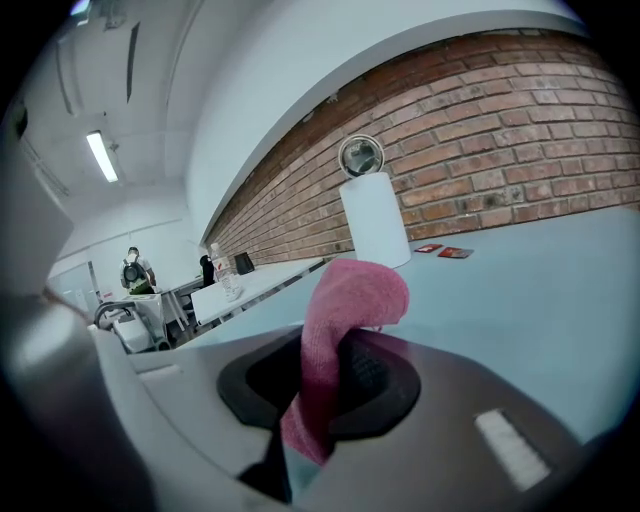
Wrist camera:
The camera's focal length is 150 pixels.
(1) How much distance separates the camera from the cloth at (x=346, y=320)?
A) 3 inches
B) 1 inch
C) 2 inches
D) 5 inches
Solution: A
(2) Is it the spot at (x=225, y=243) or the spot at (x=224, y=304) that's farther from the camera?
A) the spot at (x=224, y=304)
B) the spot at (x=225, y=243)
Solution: B
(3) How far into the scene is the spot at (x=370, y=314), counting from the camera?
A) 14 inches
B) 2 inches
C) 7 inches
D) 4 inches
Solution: D
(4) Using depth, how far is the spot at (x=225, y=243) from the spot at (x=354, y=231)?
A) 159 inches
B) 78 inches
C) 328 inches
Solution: B
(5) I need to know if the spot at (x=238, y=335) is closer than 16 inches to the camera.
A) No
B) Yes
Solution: B
